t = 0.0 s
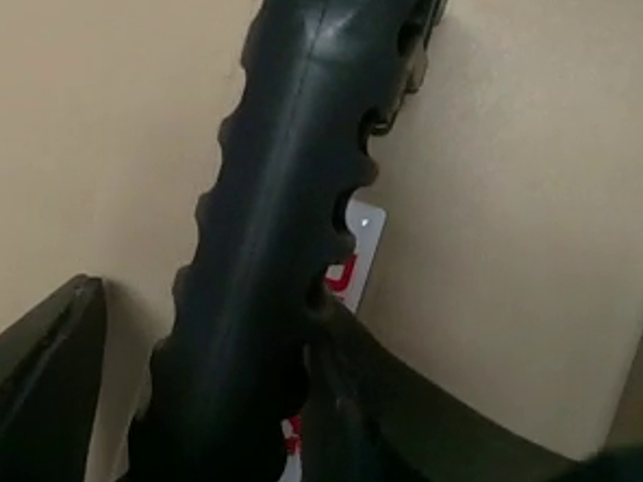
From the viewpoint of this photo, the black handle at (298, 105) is 101 millimetres away.
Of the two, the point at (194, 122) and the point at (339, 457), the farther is the point at (194, 122).
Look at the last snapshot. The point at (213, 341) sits 104 millimetres from the camera.
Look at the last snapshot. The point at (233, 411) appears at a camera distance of 105 millimetres.
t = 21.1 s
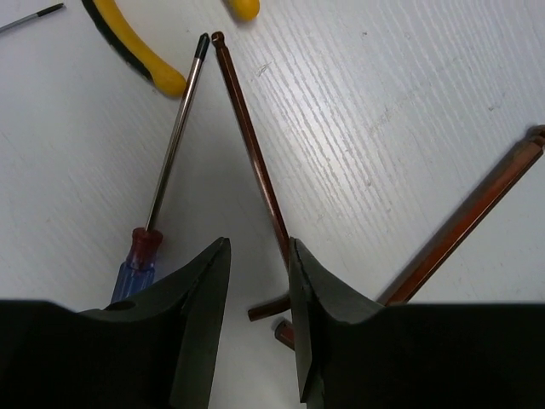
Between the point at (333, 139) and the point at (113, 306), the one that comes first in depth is the point at (113, 306).
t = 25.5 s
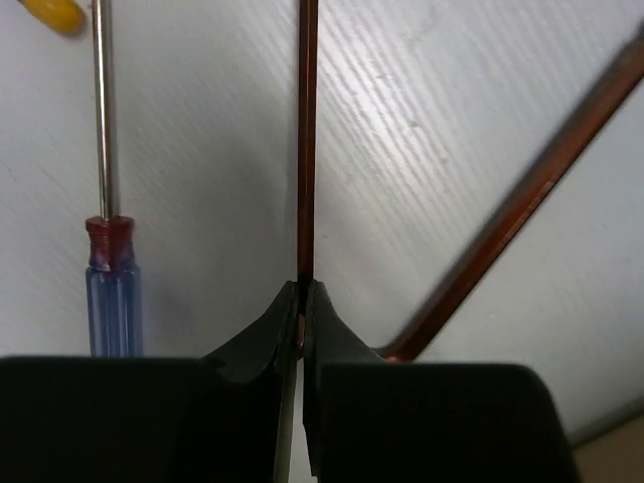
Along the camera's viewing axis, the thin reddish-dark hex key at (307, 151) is 147 millimetres out.
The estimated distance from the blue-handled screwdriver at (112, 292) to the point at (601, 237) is 201 millimetres.
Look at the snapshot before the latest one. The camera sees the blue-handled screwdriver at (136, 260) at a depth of 166 millimetres.
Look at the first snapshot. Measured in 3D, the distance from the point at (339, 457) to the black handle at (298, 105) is 41 millimetres.
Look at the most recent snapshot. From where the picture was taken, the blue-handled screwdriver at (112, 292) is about 149 millimetres away.
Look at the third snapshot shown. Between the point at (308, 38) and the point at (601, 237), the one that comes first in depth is the point at (308, 38).
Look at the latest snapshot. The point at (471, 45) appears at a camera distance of 140 millimetres.
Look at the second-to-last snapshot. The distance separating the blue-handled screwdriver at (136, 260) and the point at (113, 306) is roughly 96 millimetres.
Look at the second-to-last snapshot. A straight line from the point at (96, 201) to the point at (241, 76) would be 96 millimetres long.
